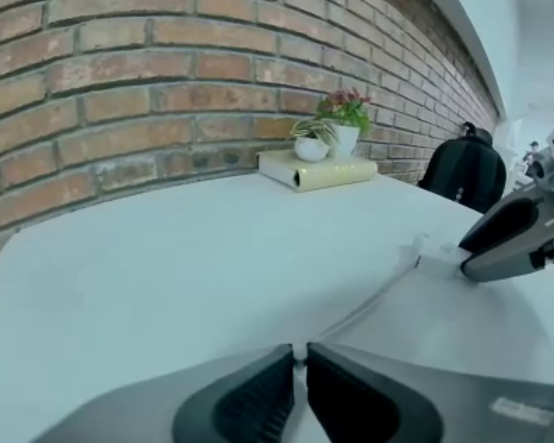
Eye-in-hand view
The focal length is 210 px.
the point at column 343, row 153 vs the tabletop at pixel column 160, row 267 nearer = tabletop at pixel column 160, row 267
lens-to-case at pixel column 441, row 255 distance (millimeters) = 176
depth of the point at column 154, row 116 (millimeters) = 321
measured depth of the point at column 297, row 169 (millimeters) = 347
lens-to-point at column 350, row 64 distance (millimeters) = 477
the point at column 245, row 102 z-depth (millimeters) = 395
measured depth of the point at column 114, row 228 (millimeters) = 244
